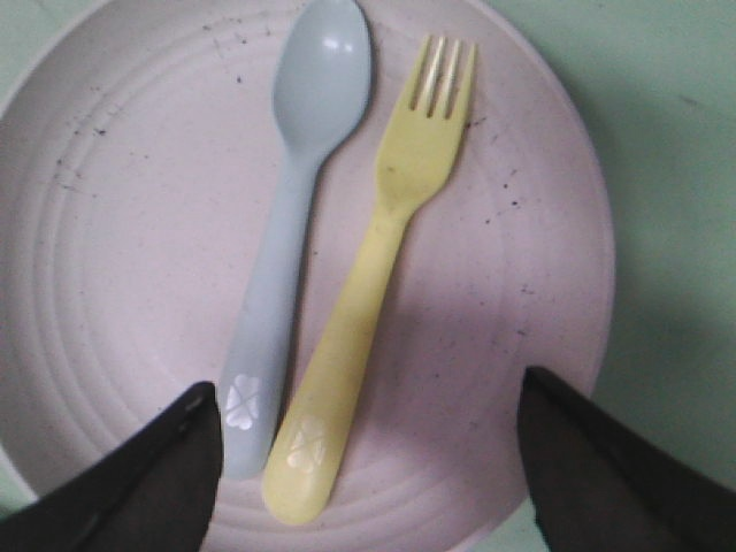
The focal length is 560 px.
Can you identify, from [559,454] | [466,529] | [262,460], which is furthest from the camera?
[262,460]

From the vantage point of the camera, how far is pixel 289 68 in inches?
7.47

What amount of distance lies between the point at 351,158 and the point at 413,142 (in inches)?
0.84

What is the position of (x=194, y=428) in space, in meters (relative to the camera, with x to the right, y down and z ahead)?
(-0.029, 0.028, 0.096)

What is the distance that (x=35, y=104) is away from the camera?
0.18 meters

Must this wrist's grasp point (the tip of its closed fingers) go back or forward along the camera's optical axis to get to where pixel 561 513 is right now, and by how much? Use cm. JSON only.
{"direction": "back", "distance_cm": 2.1}

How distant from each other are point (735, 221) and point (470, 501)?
4.85 inches

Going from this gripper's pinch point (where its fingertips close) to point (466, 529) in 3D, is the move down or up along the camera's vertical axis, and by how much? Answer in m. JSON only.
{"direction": "down", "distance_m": 0.043}

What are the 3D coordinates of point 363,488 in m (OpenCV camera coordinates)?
(0.000, 0.071, 0.180)

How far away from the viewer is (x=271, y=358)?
0.18 m

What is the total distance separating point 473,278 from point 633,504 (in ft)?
0.39

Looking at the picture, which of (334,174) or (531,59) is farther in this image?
(334,174)

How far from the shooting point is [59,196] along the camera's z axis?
0.19m

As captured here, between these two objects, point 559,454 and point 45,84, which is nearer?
point 559,454

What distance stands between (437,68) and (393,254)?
0.06 metres

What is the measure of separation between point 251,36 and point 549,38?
10.2 centimetres

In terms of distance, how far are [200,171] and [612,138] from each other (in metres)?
0.14

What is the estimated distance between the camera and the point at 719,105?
188mm

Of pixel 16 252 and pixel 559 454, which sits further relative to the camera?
pixel 16 252

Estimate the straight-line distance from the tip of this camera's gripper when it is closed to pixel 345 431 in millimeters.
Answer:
65

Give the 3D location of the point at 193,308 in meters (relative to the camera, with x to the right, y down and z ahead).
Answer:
(-0.058, 0.016, 0.193)

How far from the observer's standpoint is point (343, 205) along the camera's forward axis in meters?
0.19

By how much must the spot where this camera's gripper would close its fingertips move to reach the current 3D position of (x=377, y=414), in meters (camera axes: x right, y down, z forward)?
(0.001, 0.017, 0.068)

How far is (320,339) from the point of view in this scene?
183mm

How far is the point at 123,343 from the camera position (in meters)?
0.19

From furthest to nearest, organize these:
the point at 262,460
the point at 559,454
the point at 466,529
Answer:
the point at 262,460 → the point at 466,529 → the point at 559,454

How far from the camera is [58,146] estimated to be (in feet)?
0.62
